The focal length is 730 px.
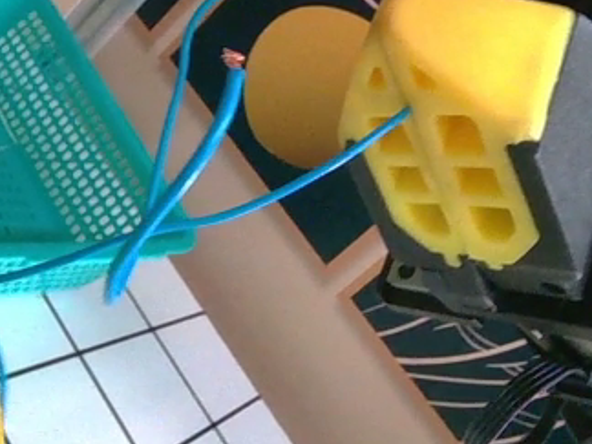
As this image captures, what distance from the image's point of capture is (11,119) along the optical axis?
0.679 metres

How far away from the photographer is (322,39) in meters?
0.768

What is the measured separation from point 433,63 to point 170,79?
2.434ft

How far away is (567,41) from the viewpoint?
0.467ft

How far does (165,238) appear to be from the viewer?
576 millimetres

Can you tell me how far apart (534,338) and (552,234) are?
2.65 inches

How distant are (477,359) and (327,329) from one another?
0.156 m

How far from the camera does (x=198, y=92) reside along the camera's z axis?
830mm

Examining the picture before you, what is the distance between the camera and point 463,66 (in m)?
0.139

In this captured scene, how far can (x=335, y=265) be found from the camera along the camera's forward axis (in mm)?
772

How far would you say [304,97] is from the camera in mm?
780

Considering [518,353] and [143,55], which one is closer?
[518,353]

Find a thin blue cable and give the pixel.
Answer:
[169, 116]

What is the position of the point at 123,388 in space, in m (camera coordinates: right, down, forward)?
(-0.137, 0.131, 0.592)

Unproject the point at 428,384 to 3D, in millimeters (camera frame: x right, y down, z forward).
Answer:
(132, 160, 738)

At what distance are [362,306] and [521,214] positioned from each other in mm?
618

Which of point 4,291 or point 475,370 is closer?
point 4,291
